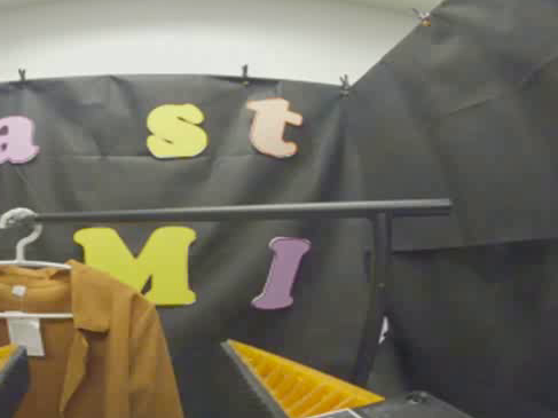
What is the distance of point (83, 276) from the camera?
399mm

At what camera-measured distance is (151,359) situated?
1.469ft

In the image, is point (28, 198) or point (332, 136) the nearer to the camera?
point (28, 198)

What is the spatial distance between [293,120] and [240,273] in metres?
0.560

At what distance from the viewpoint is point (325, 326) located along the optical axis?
1.018m

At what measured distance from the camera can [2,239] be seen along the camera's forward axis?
0.765 metres

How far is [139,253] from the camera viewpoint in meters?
0.888

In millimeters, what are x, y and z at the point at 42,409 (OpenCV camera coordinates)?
(-325, 356, 352)

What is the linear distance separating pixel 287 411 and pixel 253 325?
917 mm

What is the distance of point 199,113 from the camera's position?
1.001 m

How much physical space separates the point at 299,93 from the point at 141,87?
0.518m

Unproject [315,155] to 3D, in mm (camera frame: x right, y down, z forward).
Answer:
(129, -189, 1082)

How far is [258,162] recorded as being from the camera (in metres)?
1.020

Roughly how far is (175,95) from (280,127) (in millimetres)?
338

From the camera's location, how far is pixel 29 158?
814mm

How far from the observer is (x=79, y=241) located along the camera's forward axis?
845 mm

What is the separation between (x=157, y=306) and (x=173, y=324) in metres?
0.076

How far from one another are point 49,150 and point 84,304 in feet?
2.288

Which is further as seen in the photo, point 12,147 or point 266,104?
point 266,104

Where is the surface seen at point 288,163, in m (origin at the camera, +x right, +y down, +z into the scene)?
(0.036, -0.155, 1.052)
